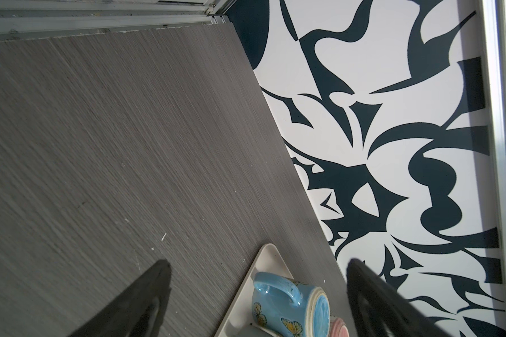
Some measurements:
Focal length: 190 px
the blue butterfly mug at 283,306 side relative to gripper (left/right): Right
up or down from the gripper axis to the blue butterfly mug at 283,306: Down
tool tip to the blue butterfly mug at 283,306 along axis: 11.4 cm
